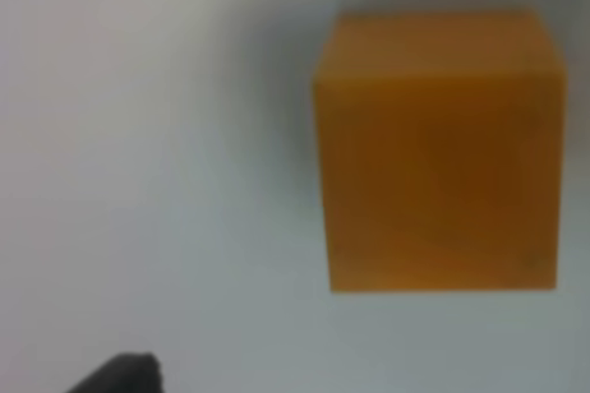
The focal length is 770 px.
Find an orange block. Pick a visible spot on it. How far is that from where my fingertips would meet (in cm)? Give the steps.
Where the fingertips would meet: pixel (432, 388), depth ≈ 12.0 cm
Orange block: pixel (437, 153), depth ≈ 12.0 cm
Ahead = object depth − fingertip depth = 12.0 − 12.0 = 0.0 cm
Right of the fingertips ≈ 0.1 cm
Down from the fingertips ≈ -3.7 cm
Straight-line distance = √(ahead² + right² + down²) = √(0.0² + 0.1² + (-3.7)²) = 3.7 cm
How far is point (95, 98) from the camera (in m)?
0.154
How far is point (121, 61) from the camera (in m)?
0.151
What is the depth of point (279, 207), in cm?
16.2
